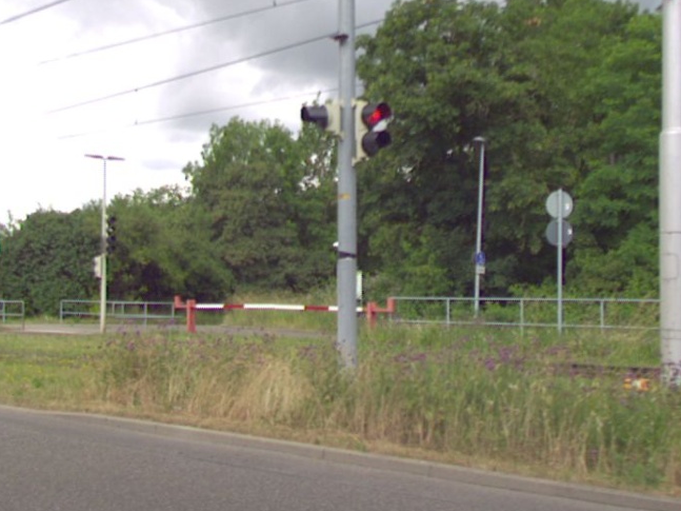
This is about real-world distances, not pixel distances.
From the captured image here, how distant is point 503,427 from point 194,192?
6723 cm

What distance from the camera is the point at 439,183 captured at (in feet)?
116

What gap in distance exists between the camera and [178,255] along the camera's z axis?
164ft

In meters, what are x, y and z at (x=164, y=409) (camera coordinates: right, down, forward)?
(-1.78, 1.50, 10.43)

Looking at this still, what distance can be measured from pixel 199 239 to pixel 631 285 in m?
28.7

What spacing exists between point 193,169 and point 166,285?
21.5 meters

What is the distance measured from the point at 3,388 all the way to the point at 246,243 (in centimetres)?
4930

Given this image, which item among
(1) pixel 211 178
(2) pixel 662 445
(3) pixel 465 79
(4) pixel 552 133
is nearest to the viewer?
(2) pixel 662 445

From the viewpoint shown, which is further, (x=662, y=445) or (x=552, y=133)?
(x=552, y=133)

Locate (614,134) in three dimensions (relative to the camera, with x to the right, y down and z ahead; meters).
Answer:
(8.29, -3.60, 32.96)

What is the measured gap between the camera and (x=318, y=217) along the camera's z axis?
2526 inches

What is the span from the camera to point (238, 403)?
33.2ft

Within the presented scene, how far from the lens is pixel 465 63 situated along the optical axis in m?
31.3

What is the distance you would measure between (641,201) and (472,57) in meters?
7.25

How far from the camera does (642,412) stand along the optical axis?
7.95 m

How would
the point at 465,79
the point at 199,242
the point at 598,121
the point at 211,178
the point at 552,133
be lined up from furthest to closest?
the point at 211,178, the point at 199,242, the point at 598,121, the point at 552,133, the point at 465,79

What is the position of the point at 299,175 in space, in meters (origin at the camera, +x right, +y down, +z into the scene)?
(-2.64, -4.81, 64.87)

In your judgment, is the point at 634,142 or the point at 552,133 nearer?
the point at 634,142

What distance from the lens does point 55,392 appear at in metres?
12.3

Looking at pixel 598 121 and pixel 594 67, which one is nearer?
pixel 598 121

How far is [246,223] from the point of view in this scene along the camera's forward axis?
61409mm

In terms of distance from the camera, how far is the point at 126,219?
47801 millimetres

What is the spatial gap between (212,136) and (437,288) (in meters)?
40.1
